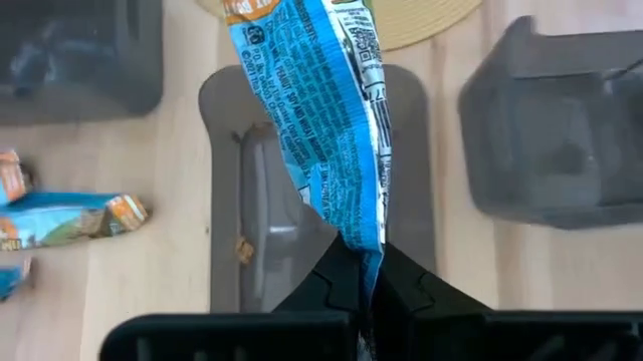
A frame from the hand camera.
Work out which of pixel column 615, row 304 and pixel column 347, row 280 is closer to the camera.
Pixel column 347, row 280

hey which is further back, pixel column 282, row 262 or pixel column 271, row 83
Pixel column 282, row 262

Given pixel column 194, row 228 and pixel column 332, row 253, return the one closer to the camera.
Pixel column 332, row 253

Please tell me the depth of pixel column 154, row 288 as seen from the camera.
25.4 centimeters

Can you measure pixel column 154, row 288 to pixel column 347, row 280?
23.8 centimeters

Find the distance between pixel column 332, row 253 and pixel column 282, row 262.
18.3 centimeters

